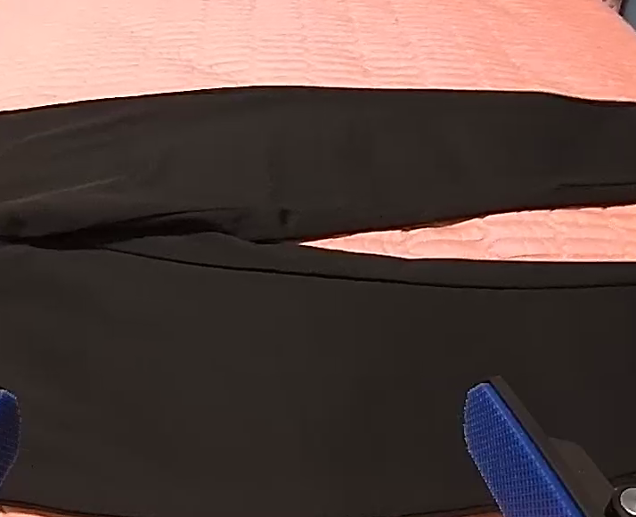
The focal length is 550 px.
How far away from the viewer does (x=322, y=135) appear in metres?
0.568

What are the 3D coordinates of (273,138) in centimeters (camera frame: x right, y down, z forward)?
(-4.5, -12.4, 56.4)

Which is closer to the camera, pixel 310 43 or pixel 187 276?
pixel 187 276

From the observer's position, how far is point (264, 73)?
644mm

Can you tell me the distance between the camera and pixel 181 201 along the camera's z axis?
50.2 cm

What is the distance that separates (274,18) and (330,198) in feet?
1.283

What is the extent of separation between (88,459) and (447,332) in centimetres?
28.1

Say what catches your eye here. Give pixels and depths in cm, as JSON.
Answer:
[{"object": "bed", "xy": [289, 19], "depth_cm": 75.7}, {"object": "pants", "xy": [244, 348], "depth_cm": 40.7}]

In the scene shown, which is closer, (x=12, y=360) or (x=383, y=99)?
(x=12, y=360)

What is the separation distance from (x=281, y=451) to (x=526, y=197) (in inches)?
13.50

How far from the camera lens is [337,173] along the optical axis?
0.534 metres

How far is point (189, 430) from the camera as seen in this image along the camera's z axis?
361 mm

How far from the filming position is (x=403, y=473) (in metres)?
0.346

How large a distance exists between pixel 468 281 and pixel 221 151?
27.5cm

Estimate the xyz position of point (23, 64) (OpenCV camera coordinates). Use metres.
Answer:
(-0.413, -0.278, 0.669)

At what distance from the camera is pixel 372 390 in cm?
38.8

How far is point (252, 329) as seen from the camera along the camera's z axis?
419mm

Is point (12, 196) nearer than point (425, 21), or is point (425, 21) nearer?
point (12, 196)
